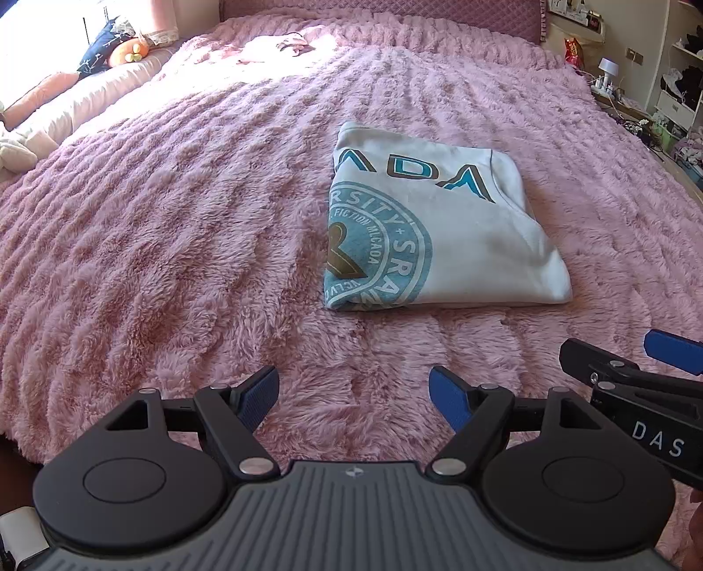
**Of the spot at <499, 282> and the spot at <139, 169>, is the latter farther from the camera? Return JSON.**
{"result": true}

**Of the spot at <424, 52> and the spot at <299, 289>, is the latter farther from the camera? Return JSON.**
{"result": false}

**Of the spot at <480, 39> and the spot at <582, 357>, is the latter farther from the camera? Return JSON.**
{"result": false}

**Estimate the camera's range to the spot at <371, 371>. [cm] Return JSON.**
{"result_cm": 25.8}

